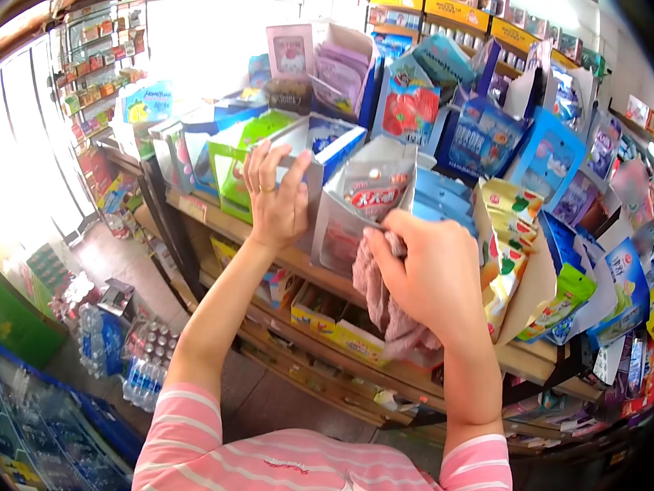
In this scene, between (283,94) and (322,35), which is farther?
(283,94)

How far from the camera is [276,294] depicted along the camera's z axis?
1.900ft

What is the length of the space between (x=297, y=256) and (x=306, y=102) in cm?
28.6

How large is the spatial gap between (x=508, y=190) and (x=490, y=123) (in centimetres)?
9.7

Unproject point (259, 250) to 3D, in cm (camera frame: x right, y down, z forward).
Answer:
(-8.8, 0.7, 32.1)

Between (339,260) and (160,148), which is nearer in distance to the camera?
(339,260)

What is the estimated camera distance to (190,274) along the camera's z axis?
687 millimetres

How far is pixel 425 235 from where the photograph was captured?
171mm

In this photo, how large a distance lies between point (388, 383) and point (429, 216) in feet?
1.662

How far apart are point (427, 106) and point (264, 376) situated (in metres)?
1.393

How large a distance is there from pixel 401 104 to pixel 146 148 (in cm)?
49.8

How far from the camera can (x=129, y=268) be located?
1.577m

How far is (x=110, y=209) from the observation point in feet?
1.992

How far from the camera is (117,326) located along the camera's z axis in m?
1.012

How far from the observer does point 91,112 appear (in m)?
1.172

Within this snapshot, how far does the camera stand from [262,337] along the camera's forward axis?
898 millimetres

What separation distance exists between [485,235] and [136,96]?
24.92 inches

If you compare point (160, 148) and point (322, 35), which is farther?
point (160, 148)

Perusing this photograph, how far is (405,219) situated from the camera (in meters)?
0.187

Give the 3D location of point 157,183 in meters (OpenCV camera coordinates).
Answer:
(-0.371, -0.136, 0.450)

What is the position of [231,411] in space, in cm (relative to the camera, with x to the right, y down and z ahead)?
(-50.8, 92.7, 109.8)
